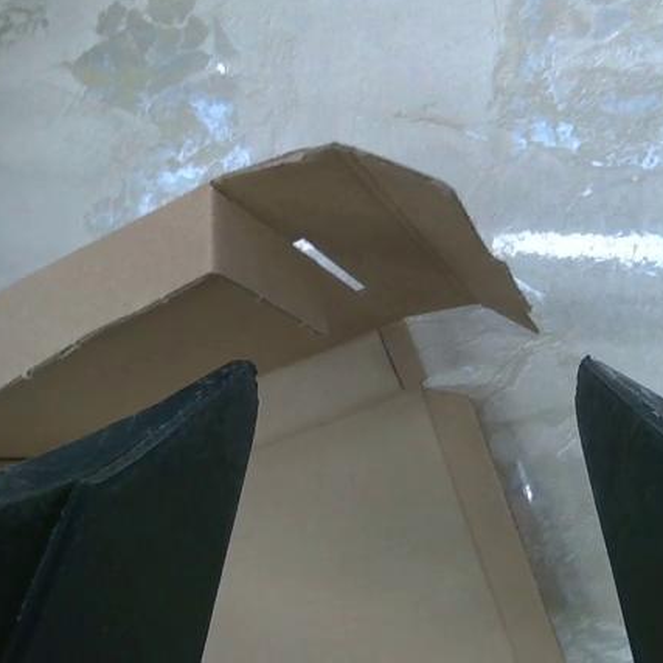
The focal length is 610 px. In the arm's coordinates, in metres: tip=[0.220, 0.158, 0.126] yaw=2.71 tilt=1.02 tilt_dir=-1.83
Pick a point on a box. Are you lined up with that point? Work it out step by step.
Box: at (378, 550)
Spot straight below the gripper: (487, 374)
Gap right in the image ≈ -0.049 m
Gap up in the image ≈ -0.076 m
Image right, in the arm's axes = (cos(yaw), sin(yaw)) = (cos(2.71), sin(2.71)) = (-0.908, 0.418)
Image up, in the arm's axes = (-sin(yaw), cos(yaw)) = (-0.418, -0.908)
Move = gap right * image right + gap up * image up = -0.049 * (-0.908, 0.418) + (-0.076) * (-0.418, -0.908) = (0.076, 0.049) m
New position = tip + move = (0.220, 0.158) + (0.076, 0.049) = (0.296, 0.207) m
Length of the move = sqrt(0.076^2 + 0.049^2) = 0.090 m
Lined up (within 0.02 m)? 0.090 >= 0.02, so no
